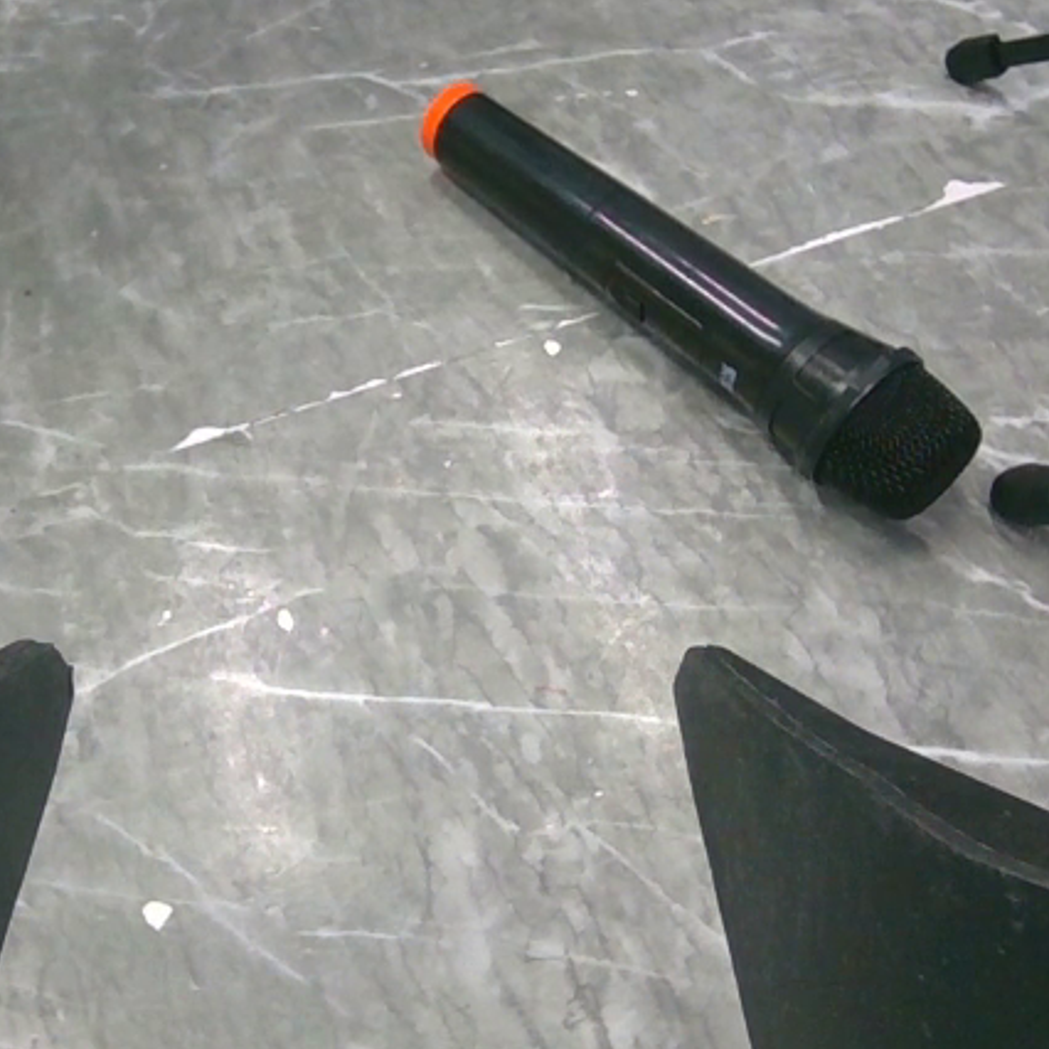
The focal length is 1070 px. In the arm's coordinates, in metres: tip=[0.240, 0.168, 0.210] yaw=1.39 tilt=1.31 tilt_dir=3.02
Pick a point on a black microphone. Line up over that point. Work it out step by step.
Black microphone: at (872, 429)
Going straight down, the gripper lands at: (522, 869)
Offset right in the image ≈ 0.115 m
Offset up in the image ≈ 0.118 m
Image right, in the arm's axes = (cos(yaw), sin(yaw)) = (cos(1.39), sin(1.39)) = (0.180, 0.984)
Image up, in the arm's axes = (-sin(yaw), cos(yaw)) = (-0.984, 0.180)
Move = offset right * image right + offset up * image up = 0.115 * (0.180, 0.984) + 0.118 * (-0.984, 0.180) = (-0.095, 0.134) m
New position = tip + move = (0.240, 0.168) + (-0.095, 0.134) = (0.145, 0.302) m
Distance to move = sqrt((-0.095)^2 + 0.134^2) = 0.164 m
Already lined up (within 0.02 m)? 0.164 >= 0.02, so no
